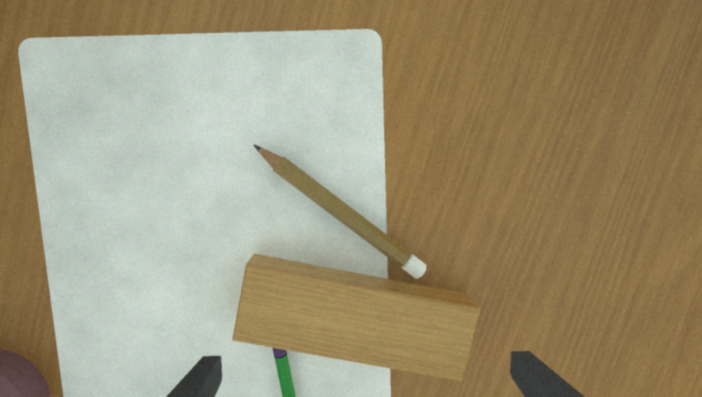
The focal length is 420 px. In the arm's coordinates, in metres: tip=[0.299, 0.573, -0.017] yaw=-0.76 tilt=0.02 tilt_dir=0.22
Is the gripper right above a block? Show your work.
Block: at (355, 317)
Where the gripper would land: (356, 288)
Gap right in the image ≈ 0.000 m
Gap up in the image ≈ -0.016 m
Image right, in the arm's axes = (cos(yaw), sin(yaw)) = (cos(-0.76), sin(-0.76)) = (0.725, -0.689)
Image up, in the arm's axes = (-sin(yaw), cos(yaw)) = (0.689, 0.725)
Move = gap right · image right + gap up · image up = 0.000 · (0.725, -0.689) + (-0.016) · (0.689, 0.725) = (-0.011, -0.012) m
Goal = tip + move = (0.299, 0.573) + (-0.011, -0.012) = (0.288, 0.561) m
Length of the move = √((-0.011)² + (-0.012)²) = 0.016 m
Lined up (within 0.02 m)? 0.016 < 0.02, so yes
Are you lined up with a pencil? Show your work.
Pencil: at (343, 212)
Where the gripper would land: (356, 288)
Gap right in the image ≈ -0.007 m
Gap up in the image ≈ 0.040 m
Image right, in the arm's axes = (cos(yaw), sin(yaw)) = (cos(-0.76), sin(-0.76)) = (0.725, -0.689)
Image up, in the arm's axes = (-sin(yaw), cos(yaw)) = (0.689, 0.725)
Move = gap right · image right + gap up · image up = -0.007 · (0.725, -0.689) + 0.040 · (0.689, 0.725) = (0.022, 0.034) m
Goal = tip + move = (0.299, 0.573) + (0.022, 0.034) = (0.321, 0.607) m
Length of the move = √(0.022² + 0.034²) = 0.040 m
Lined up (within 0.02 m)? 0.040 ≥ 0.02, so no
